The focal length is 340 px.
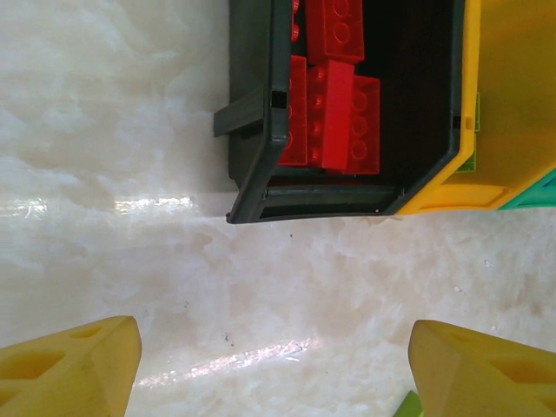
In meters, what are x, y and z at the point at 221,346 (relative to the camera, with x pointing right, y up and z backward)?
(-0.033, -0.087, -0.219)

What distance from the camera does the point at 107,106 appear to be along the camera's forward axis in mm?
180

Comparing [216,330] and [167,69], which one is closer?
[167,69]

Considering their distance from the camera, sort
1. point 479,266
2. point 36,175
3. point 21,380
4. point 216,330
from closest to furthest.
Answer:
point 21,380, point 36,175, point 216,330, point 479,266

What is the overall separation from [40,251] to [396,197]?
20.3 cm

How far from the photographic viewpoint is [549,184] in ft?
0.98

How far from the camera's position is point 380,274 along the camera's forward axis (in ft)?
0.92

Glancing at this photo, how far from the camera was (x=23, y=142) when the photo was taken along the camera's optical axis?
165 mm

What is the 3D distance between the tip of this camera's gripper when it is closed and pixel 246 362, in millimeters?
151

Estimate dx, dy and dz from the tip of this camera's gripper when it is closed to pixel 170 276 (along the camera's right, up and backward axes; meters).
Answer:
(-0.061, -0.004, -0.108)

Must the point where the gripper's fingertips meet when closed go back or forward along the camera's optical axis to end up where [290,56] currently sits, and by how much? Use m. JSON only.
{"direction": "forward", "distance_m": 0.046}

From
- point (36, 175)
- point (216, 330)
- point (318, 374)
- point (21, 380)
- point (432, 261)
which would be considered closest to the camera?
point (21, 380)

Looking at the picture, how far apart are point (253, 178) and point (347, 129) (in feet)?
0.27

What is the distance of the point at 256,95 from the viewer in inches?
5.78

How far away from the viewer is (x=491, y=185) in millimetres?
284

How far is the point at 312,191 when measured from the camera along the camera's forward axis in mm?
190

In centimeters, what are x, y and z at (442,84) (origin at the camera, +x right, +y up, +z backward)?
(9.6, 7.1, -19.1)

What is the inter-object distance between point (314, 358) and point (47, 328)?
17.4cm

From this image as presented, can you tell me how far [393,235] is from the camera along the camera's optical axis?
0.928 ft

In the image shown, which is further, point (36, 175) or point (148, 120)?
point (148, 120)

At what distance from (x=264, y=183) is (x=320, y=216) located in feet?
0.20

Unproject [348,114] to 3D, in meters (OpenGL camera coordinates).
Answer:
(0.047, 0.059, -0.209)

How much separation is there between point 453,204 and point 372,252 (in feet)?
0.24

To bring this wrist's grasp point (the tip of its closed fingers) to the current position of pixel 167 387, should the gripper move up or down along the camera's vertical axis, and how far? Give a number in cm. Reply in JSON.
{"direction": "down", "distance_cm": 7.2}

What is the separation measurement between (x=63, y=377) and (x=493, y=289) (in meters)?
0.40

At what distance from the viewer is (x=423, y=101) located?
20.2cm

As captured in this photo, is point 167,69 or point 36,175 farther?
point 167,69
